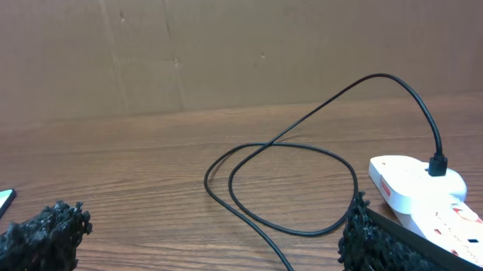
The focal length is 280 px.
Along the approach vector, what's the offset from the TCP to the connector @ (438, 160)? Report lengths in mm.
That'd be 156 millimeters.
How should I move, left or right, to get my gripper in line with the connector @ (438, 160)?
Easy: right.
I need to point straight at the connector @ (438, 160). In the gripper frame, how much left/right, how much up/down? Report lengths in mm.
You'd move 219 millimeters right and 79 millimeters down.
